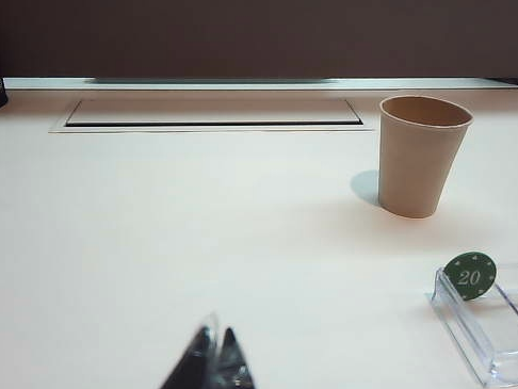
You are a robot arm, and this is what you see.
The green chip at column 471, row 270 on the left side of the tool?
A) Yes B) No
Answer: B
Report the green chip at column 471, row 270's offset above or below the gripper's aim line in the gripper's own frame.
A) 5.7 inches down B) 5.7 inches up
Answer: A
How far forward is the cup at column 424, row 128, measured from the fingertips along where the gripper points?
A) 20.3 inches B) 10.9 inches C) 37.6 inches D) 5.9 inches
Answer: B
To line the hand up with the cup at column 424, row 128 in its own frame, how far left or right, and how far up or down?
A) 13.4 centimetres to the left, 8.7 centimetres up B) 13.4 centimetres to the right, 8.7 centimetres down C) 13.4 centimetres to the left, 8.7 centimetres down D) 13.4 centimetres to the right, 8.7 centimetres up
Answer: B
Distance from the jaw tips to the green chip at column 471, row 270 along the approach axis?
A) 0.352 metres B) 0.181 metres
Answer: B
